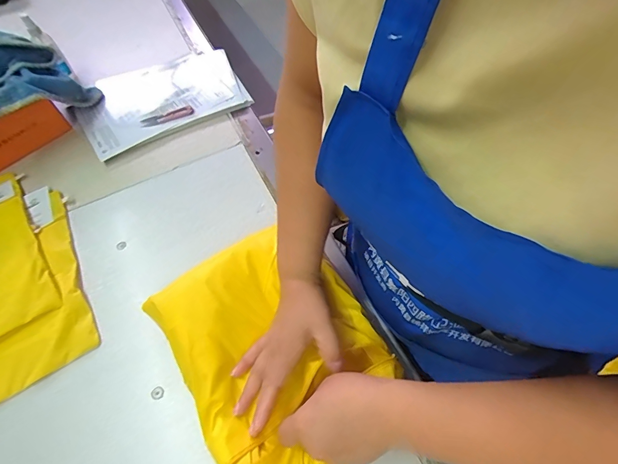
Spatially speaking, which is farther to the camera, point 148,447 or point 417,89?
point 148,447

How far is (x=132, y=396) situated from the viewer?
0.447 metres

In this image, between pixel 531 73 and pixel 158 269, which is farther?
pixel 158 269

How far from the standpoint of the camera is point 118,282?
53.2cm

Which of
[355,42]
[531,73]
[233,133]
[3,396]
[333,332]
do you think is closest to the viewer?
[531,73]

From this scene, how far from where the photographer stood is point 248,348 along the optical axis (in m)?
0.421

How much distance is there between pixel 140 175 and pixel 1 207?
0.227m

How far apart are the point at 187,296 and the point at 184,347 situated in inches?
2.37

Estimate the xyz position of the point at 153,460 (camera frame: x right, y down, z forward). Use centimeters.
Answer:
(-17.7, 25.8, 41.3)

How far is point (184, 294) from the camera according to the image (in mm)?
448

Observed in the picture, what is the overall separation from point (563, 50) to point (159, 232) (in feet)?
1.826

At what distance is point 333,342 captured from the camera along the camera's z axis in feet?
1.192

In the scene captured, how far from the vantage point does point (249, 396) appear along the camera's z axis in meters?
0.390

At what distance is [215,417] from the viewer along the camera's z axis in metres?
0.381

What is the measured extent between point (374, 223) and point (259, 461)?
254mm

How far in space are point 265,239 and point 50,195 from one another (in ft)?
1.325

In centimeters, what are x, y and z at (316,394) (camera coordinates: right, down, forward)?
(0.7, 14.6, 32.9)

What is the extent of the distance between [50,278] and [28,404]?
0.171m

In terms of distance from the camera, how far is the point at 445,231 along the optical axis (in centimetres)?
20.2

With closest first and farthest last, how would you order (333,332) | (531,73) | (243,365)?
(531,73) < (333,332) < (243,365)

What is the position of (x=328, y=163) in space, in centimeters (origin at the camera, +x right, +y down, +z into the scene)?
(1.4, -4.9, 25.8)

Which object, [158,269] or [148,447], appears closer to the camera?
[148,447]

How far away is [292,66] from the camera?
35.3 cm
